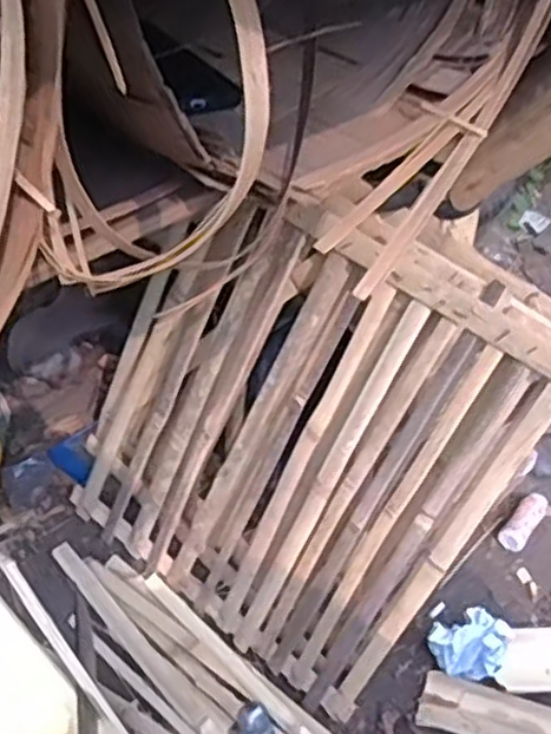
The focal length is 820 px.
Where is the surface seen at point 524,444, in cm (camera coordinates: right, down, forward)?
(24.2, 7.6, 78.5)

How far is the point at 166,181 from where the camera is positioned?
1.879 feet

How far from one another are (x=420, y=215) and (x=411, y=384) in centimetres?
31.4

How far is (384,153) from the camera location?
1.792ft

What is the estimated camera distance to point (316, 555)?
0.915 m

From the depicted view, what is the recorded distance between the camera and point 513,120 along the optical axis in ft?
2.484

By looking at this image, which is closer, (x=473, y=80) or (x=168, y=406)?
(x=473, y=80)

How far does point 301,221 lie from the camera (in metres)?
0.919

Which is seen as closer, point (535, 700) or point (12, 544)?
point (535, 700)

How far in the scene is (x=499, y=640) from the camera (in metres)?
0.909

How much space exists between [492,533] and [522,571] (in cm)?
6.2

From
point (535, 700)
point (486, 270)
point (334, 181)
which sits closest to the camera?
point (334, 181)

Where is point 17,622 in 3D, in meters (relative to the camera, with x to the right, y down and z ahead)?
(-0.174, 0.173, 0.547)

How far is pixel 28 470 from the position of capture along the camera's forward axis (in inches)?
46.07

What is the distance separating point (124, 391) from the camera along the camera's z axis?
111.7 centimetres

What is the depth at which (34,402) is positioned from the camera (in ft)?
4.220

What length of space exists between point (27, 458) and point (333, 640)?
52.6 centimetres

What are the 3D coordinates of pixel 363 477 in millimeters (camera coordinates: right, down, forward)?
(97, 122, 890)

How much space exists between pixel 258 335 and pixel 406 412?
0.208 meters

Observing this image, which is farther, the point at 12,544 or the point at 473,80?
the point at 12,544

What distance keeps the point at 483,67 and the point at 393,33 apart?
9.4cm

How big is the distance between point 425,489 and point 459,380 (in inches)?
4.87

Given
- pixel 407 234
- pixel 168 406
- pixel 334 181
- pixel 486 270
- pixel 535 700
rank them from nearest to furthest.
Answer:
pixel 334 181 → pixel 407 234 → pixel 486 270 → pixel 535 700 → pixel 168 406
